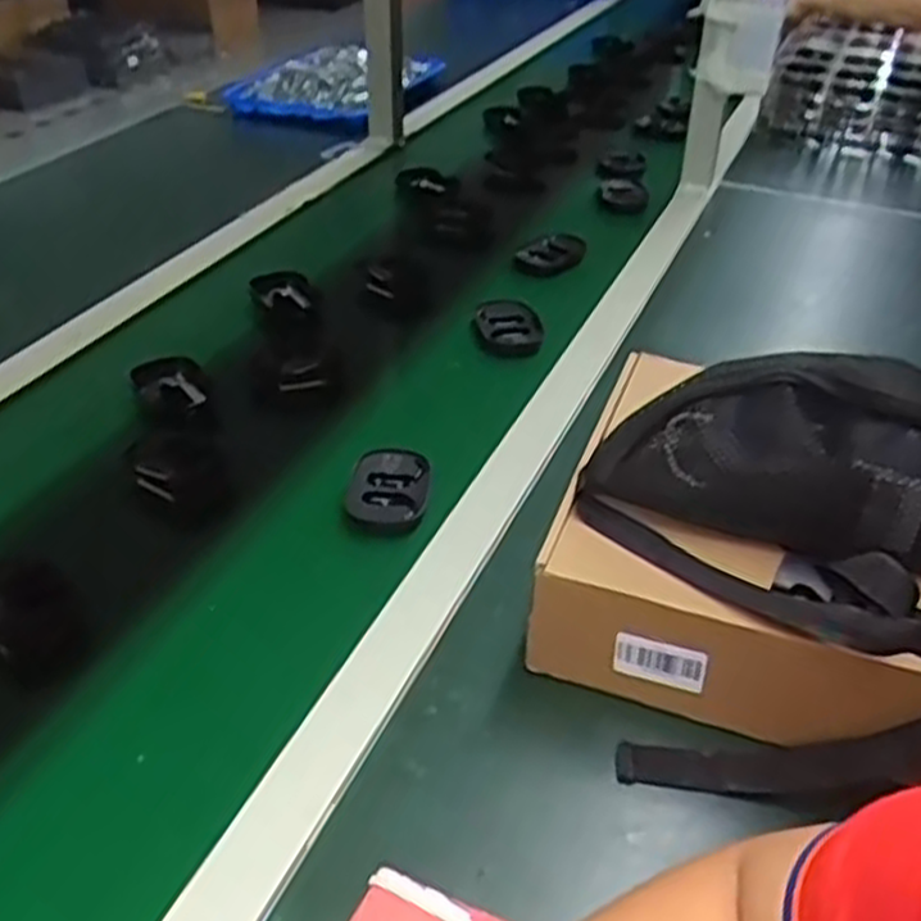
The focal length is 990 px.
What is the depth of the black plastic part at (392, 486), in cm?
73.3
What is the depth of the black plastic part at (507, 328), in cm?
95.1
